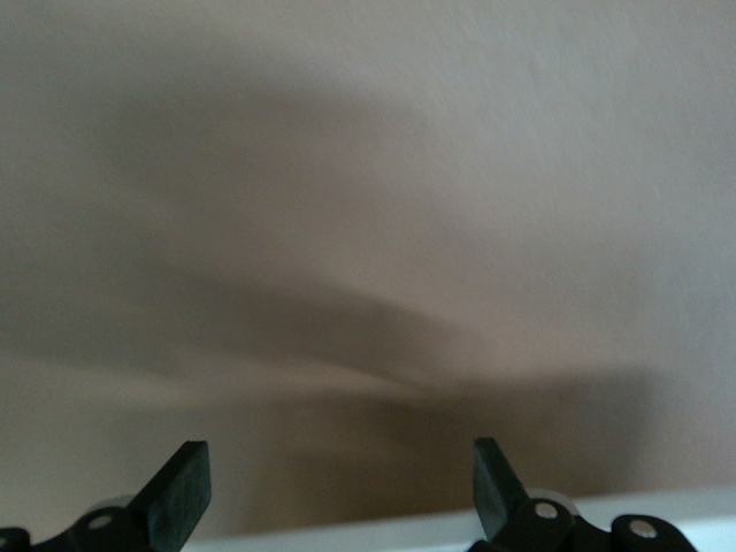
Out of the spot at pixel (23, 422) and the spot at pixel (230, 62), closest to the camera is the spot at pixel (230, 62).
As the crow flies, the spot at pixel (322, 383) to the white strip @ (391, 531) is 8.1cm.
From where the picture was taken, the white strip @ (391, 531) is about 21.3cm away.
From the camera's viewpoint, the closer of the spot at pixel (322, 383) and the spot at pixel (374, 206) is the spot at pixel (374, 206).
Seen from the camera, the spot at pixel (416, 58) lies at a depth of 15.3cm.
